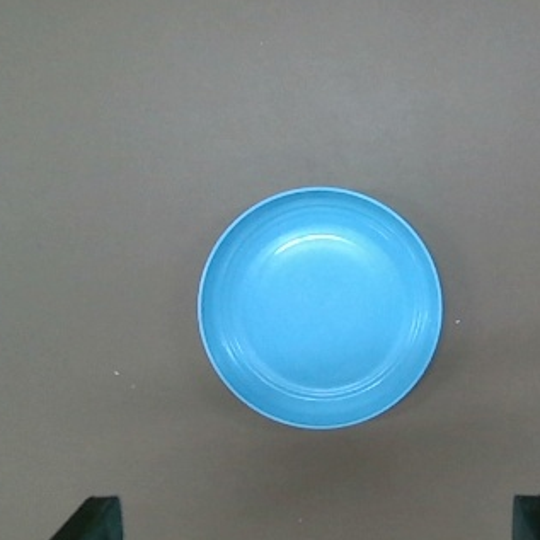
Question: Verify: width of the blue plate > 500 mm?
Answer: no

